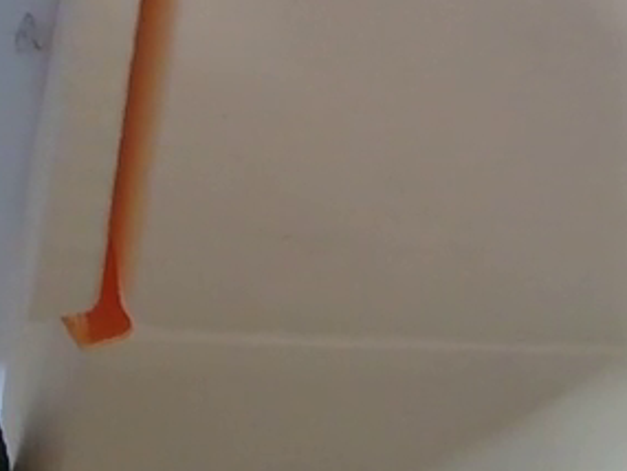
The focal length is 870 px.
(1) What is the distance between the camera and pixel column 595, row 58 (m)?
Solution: About 0.11 meters.
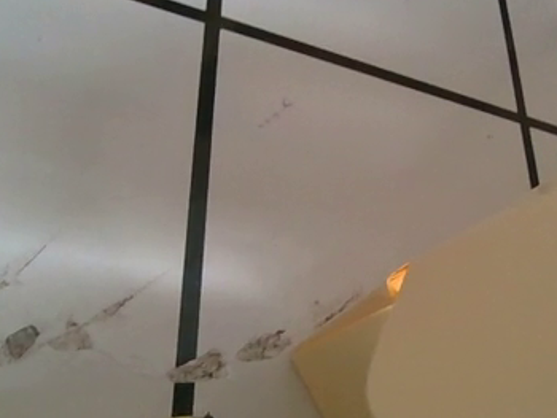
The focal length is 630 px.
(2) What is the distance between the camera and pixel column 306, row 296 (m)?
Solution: About 0.13 meters.
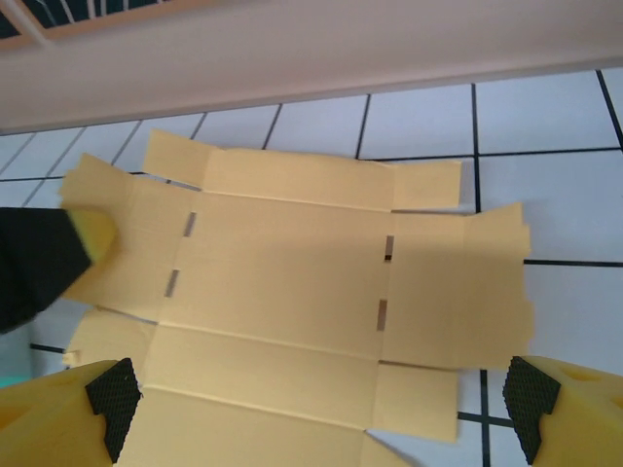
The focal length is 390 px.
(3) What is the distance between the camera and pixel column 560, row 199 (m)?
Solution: About 0.27 meters.
